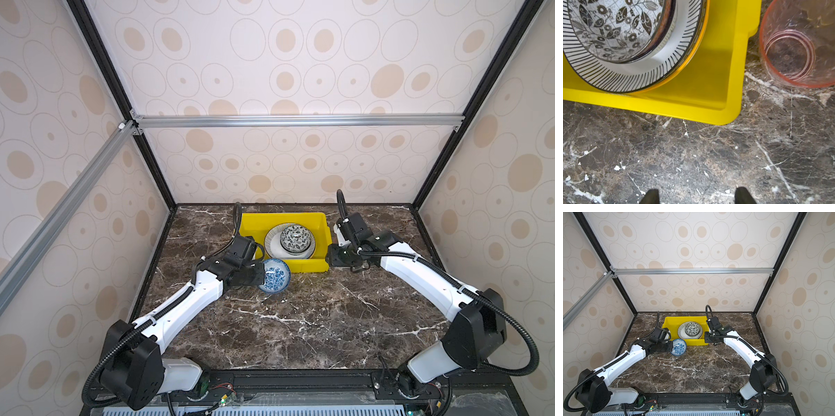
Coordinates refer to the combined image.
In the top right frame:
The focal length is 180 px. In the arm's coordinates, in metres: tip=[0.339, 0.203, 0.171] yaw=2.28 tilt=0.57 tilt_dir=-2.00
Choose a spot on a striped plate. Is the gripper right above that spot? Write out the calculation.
Striped plate: at (619, 79)
Going straight down, the gripper lands at: (724, 139)
Error right in the picture ≈ -0.128 m
Error up in the picture ≈ 0.075 m
Picture right, in the arm's axes = (cos(yaw), sin(yaw)) = (cos(2.28), sin(2.28)) = (-0.651, 0.759)
Picture up, in the arm's axes = (-sin(yaw), cos(yaw)) = (-0.759, -0.651)
Move = error right · picture right + error up · picture up = -0.128 · (-0.651, 0.759) + 0.075 · (-0.759, -0.651) = (0.026, -0.146) m
Goal = tip + move = (0.339, 0.203) + (0.026, -0.146) = (0.365, 0.057) m
Length of the move = √(0.026² + (-0.146)²) = 0.148 m
Lined up (within 0.02 m)? 0.148 ≥ 0.02, so no
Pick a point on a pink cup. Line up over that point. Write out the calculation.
Pink cup: at (814, 32)
Going straight down, the gripper lands at: (724, 139)
Error right in the picture ≈ 0.110 m
Error up in the picture ≈ 0.126 m
Picture right, in the arm's axes = (cos(yaw), sin(yaw)) = (cos(2.28), sin(2.28)) = (-0.651, 0.759)
Picture up, in the arm's axes = (-sin(yaw), cos(yaw)) = (-0.759, -0.651)
Move = error right · picture right + error up · picture up = 0.110 · (-0.651, 0.759) + 0.126 · (-0.759, -0.651) = (-0.167, 0.001) m
Goal = tip + move = (0.339, 0.203) + (-0.167, 0.001) = (0.172, 0.204) m
Length of the move = √((-0.167)² + 0.001²) = 0.167 m
Lined up before moving (within 0.02 m)? 0.167 ≥ 0.02, so no
